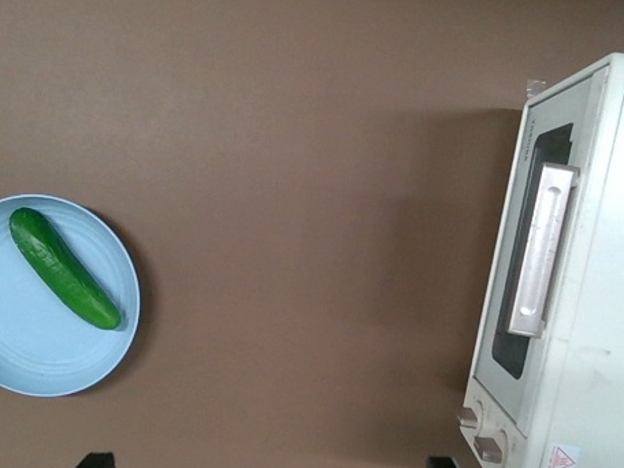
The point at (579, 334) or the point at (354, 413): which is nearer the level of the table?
point at (354, 413)
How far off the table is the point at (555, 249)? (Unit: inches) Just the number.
7.6
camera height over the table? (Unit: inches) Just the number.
23.4
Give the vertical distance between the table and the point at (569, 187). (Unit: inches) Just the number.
7.6
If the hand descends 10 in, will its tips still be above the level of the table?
yes
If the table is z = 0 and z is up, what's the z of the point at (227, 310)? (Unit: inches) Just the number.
0.0
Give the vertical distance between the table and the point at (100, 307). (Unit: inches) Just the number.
1.3
